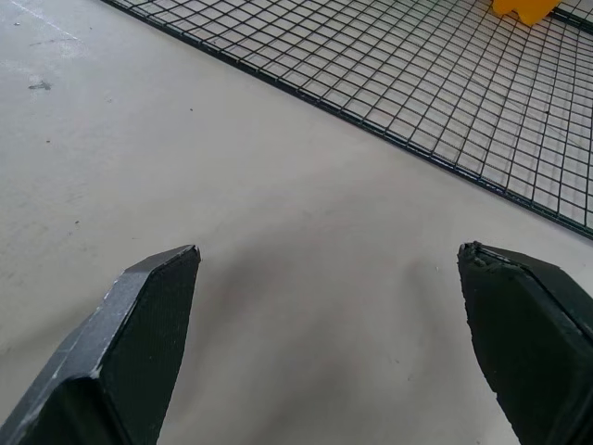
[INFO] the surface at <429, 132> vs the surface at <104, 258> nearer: The surface at <104, 258>.
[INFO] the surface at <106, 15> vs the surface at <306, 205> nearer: The surface at <306, 205>.
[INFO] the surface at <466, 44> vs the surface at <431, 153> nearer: The surface at <431, 153>.
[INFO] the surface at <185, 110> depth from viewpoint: 16.2 cm.
